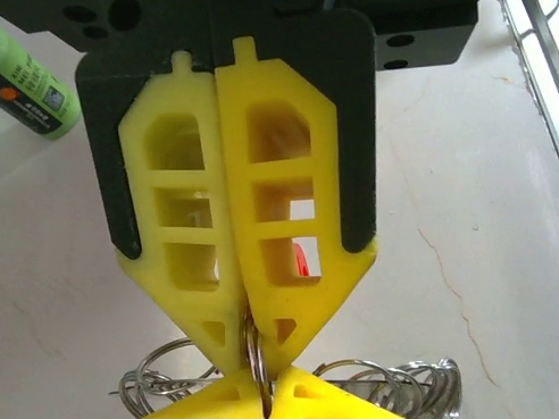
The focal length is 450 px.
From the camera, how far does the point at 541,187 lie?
0.27m

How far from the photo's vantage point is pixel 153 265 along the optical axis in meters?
0.09

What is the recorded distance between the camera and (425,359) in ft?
0.81

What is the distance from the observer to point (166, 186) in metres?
0.08

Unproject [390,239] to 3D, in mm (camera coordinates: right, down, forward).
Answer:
(68, 18, 279)

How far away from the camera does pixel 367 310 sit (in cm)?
26.5

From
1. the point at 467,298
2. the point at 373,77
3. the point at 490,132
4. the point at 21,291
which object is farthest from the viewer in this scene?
the point at 21,291

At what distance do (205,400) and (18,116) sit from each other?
37.9 cm

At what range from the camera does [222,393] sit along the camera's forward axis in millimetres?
79

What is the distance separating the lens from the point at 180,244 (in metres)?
0.09

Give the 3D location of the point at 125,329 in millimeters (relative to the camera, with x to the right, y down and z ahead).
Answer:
(-108, 85, 306)

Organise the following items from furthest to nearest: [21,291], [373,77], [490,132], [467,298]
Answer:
[21,291]
[490,132]
[467,298]
[373,77]

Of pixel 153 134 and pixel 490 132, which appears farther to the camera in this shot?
pixel 490 132

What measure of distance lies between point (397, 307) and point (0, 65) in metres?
0.33

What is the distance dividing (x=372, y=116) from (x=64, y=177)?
14.57 inches

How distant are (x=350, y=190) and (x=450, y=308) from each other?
20.5 cm

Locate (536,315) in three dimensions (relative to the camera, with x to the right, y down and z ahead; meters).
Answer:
(0.137, 0.057, 0.240)

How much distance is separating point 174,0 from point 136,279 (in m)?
0.05

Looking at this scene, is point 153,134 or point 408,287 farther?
point 408,287

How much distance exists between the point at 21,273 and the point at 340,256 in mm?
356

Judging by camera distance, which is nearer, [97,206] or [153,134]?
[153,134]

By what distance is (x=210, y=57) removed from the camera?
7.5 centimetres

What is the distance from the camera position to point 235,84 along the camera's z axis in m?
0.07
